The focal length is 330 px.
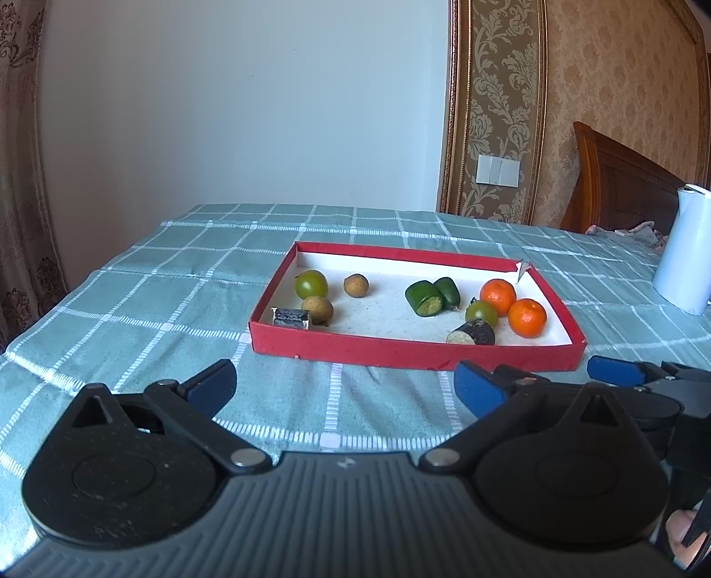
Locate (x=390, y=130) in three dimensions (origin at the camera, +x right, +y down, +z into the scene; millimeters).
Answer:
(129, -438, 890)

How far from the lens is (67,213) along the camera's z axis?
2.473ft

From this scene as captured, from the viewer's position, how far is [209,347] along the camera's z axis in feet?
0.941

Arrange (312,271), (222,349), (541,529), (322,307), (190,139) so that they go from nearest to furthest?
(541,529), (222,349), (322,307), (312,271), (190,139)

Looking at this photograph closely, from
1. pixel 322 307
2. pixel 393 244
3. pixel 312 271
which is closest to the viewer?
pixel 322 307

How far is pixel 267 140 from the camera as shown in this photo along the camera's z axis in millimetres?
840

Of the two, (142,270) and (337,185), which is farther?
(337,185)

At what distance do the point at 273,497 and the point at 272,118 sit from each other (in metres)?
0.925

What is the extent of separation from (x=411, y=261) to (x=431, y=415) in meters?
0.237

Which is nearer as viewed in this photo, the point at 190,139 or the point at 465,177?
the point at 190,139

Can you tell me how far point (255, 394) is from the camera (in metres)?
0.242

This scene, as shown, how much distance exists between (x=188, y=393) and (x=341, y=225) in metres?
0.521

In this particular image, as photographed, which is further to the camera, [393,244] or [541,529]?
[393,244]

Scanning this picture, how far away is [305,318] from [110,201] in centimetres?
89.3

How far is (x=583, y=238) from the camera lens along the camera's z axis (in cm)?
69.6

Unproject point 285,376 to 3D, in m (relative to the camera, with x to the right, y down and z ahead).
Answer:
(-0.049, 0.078, 0.261)

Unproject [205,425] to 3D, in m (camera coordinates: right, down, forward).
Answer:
(-0.034, 0.035, 0.070)

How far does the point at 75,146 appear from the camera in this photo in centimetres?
68.2

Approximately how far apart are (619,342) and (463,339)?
0.247 meters

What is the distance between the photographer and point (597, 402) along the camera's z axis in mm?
74

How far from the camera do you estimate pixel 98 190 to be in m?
0.766

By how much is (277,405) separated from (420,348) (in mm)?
121

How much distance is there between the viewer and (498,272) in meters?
0.425
